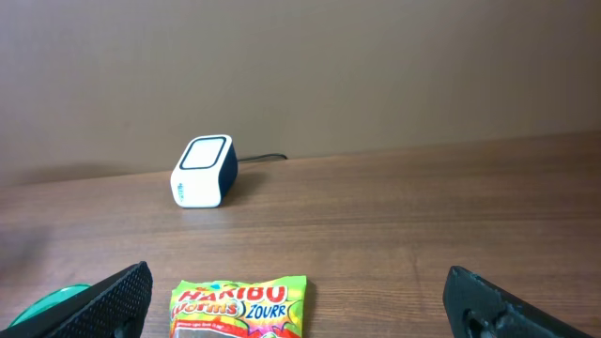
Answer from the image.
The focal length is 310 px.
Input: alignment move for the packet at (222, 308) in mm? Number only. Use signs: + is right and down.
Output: [-70, 161]
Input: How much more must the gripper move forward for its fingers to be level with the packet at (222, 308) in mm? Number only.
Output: 127
